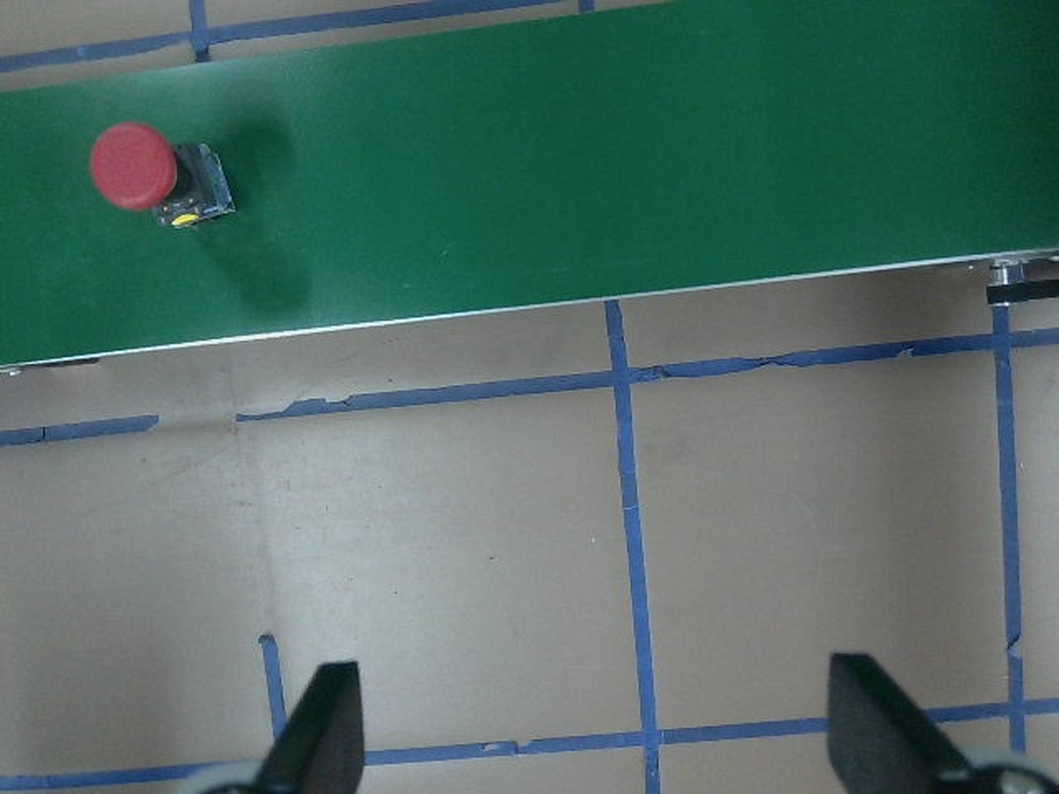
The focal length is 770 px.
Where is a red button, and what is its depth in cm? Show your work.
Position in the image: (134, 161)
Endpoints: (104, 195), (162, 136)
Size in the image = √((162 - 104)² + (195 - 136)²) = 83 px
Real size ≈ 3.9 cm
Distance = focal length · real size / size in the image = 770 · 3.9 / 83 = 36.2 cm
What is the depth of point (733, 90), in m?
0.402
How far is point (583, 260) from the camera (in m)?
0.411
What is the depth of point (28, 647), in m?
0.519
